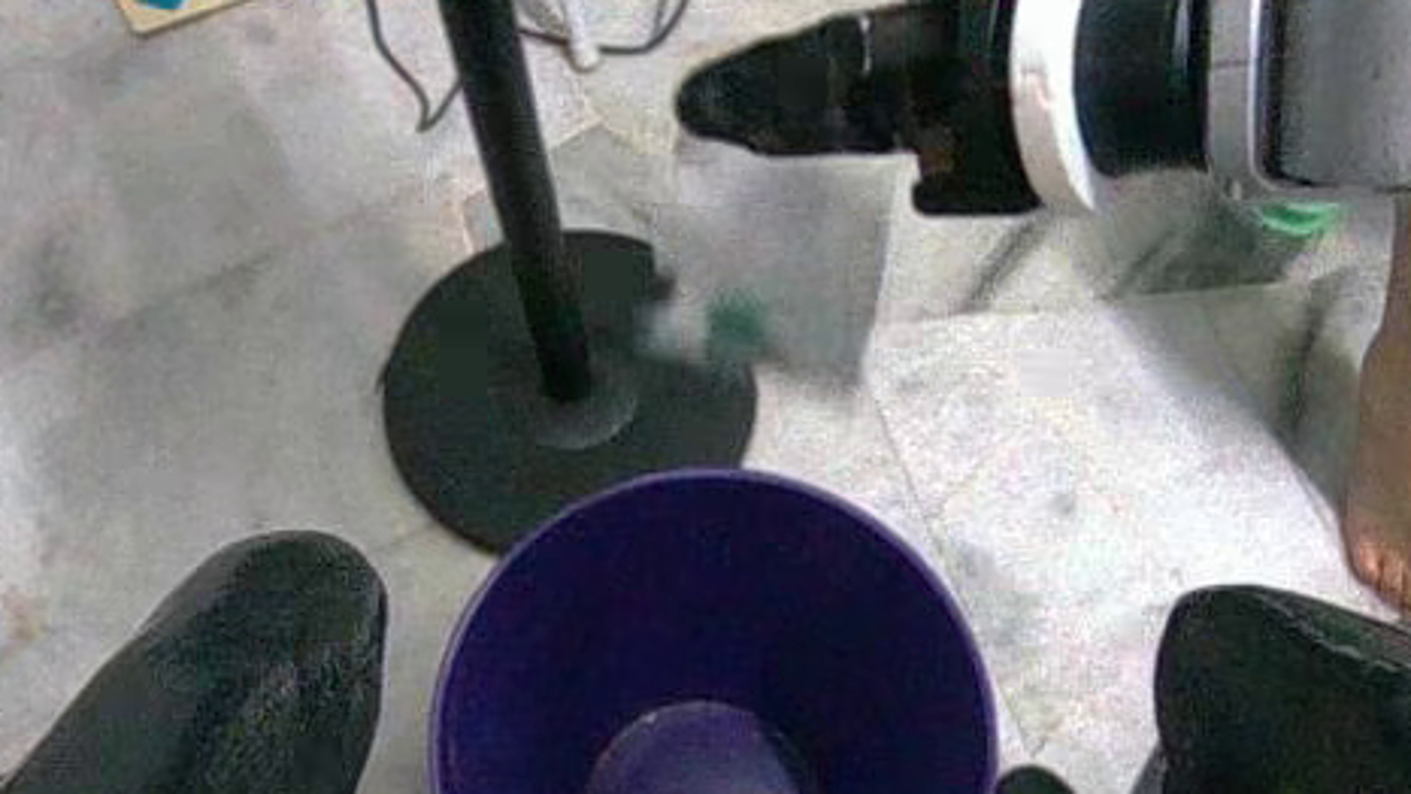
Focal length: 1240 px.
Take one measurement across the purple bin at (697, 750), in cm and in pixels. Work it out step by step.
Physical span ~ 26.3 cm
Edge pixels: (434, 750), (991, 750)
Span in pixels = 991 - 434 = 557 px
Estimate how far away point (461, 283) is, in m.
0.953
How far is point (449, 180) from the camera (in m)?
1.006
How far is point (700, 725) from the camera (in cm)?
84.9
